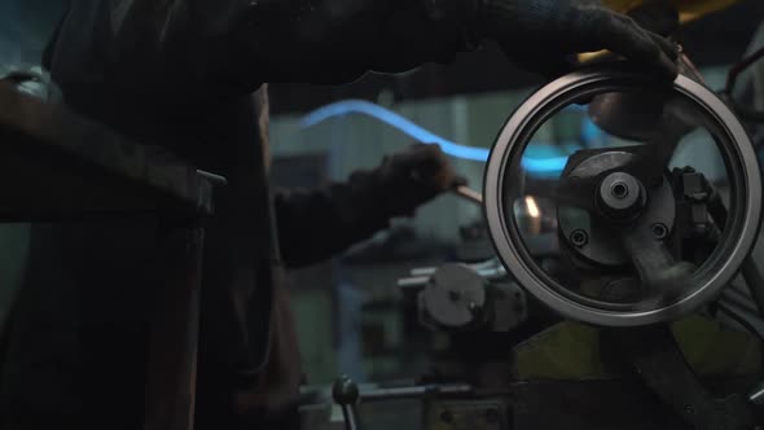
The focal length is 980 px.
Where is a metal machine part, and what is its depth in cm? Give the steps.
Position in the image: (466, 298)
Edge pixels: (399, 286), (526, 306)
Span in the image = sqrt((526 - 399)^2 + (306 - 286)^2) = 129 px
Real span: about 16.1 cm
Distance from the camera = focal length * real span / span in the image = 980 * 16.1 / 129 = 122.3 cm
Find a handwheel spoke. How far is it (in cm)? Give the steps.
Position in the image: (655, 266)
Edge pixels: (627, 231), (679, 295)
Span in the image = sqrt((679 - 627)^2 + (295 - 231)^2) = 82 px
Real span: about 8.4 cm
Distance from the camera = focal length * real span / span in the image = 980 * 8.4 / 82 = 100.4 cm
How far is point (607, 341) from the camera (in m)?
1.03
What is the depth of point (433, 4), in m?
1.01
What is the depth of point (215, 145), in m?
1.22
